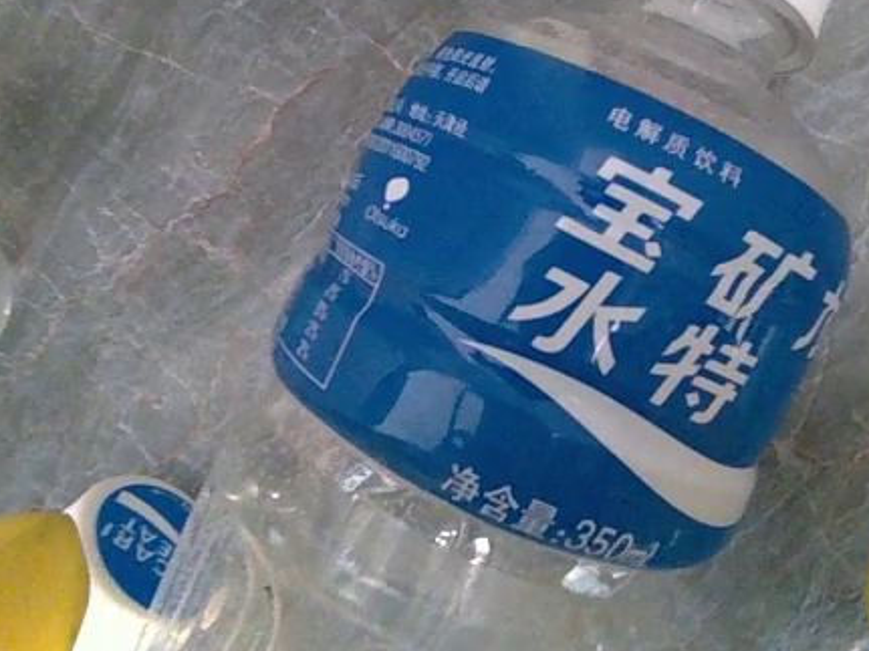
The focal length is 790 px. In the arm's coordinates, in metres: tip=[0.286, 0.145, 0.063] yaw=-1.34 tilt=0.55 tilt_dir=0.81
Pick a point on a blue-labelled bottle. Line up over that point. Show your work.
Blue-labelled bottle: pixel (555, 323)
Where the gripper would land: (479, 553)
Error right in the picture ≈ 0.012 m
Error up in the picture ≈ 0.029 m
Picture right, in the arm's axes = (cos(yaw), sin(yaw)) = (cos(-1.34), sin(-1.34)) = (0.229, -0.973)
Picture up, in the arm's axes = (-sin(yaw), cos(yaw)) = (0.973, 0.229)
Move = error right · picture right + error up · picture up = 0.012 · (0.229, -0.973) + 0.029 · (0.973, 0.229) = (0.031, -0.005) m
Goal = tip + move = (0.286, 0.145) + (0.031, -0.005) = (0.317, 0.140) m
Distance to move = √(0.031² + (-0.005)²) = 0.031 m
Lined up before moving (within 0.02 m)? 0.031 ≥ 0.02, so no
